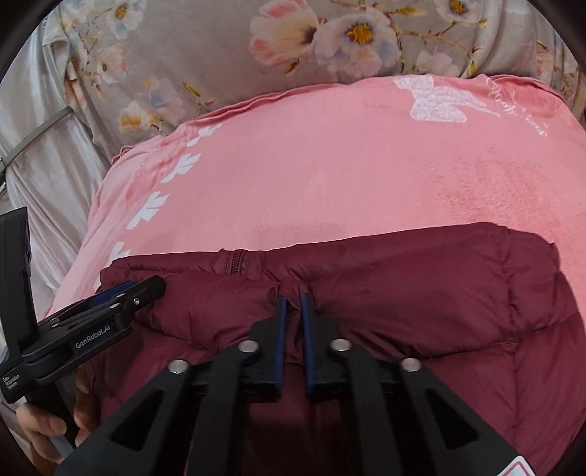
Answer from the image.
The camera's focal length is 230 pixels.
Depth to the surface at (x=258, y=144), please. Round it. Write numbers in words.
Thirty-nine centimetres.
distance camera the surface at (x=237, y=318)
Round it. Write numbers in words.
Thirteen centimetres.
Given 10 centimetres, is the surface at (x=214, y=216) nearer the camera than that? Return a boolean.
False
i need the depth for the surface at (x=374, y=225)
Round it. Write numbers in words.
Nineteen centimetres.
How much more distant than the surface at (x=452, y=92) is the surface at (x=296, y=64)? Round it. Write numbers in words.
Ten centimetres.
Guess how far the surface at (x=258, y=164) is from the lens. Round it. Write numbers in words.
Thirty-four centimetres.
